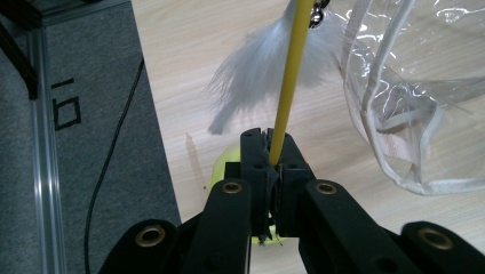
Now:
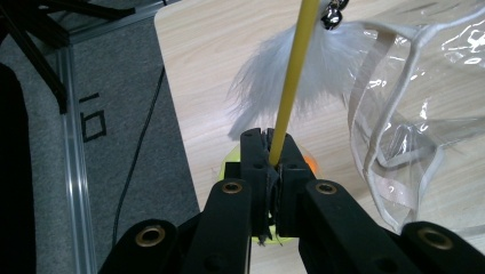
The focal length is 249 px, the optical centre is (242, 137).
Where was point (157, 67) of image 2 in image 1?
[137, 53]
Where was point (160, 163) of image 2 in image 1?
[139, 153]
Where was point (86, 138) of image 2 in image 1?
[58, 126]
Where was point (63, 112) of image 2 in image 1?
[33, 98]
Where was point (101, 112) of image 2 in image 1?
[75, 98]
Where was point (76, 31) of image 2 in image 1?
[49, 12]
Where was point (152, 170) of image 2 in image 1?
[130, 160]
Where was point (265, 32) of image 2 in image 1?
out of view
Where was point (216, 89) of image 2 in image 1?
[194, 47]
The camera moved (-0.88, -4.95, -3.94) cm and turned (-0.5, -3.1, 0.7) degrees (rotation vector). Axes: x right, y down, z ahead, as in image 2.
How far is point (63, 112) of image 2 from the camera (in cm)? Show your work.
In image 1: (33, 98)
Lens distortion: small
Corrected for the turn = (33, 98) rotated by (0.5, 3.1, -0.7) degrees = (54, 100)
Shift in y = 100 − 112 = -12 px
Pixels from centre = 100 − 137 = -37 px
Depth = (focal length × move down − pixels from centre × move ahead) / shift = (249 × (-4.95) − (-37) × (-3.94)) / (-12) = (-1232.55 − 145.78) / (-12) = -1378.33 / (-12) = 114.9 cm
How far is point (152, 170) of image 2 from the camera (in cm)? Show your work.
In image 1: (130, 160)
Lens distortion: small
Corrected for the turn = (130, 160) rotated by (0.5, 3.1, -0.7) degrees = (146, 159)
Shift in y = 159 − 170 = -11 px
Pixels from centre = 159 − 137 = 22 px
Depth = (focal length × move down − pixels from centre × move ahead) / shift = (249 × (-4.95) − 22 × (-3.94)) / (-11) = (-1232.55 − (-86.68)) / (-11) = -1145.87 / (-11) = 104.2 cm
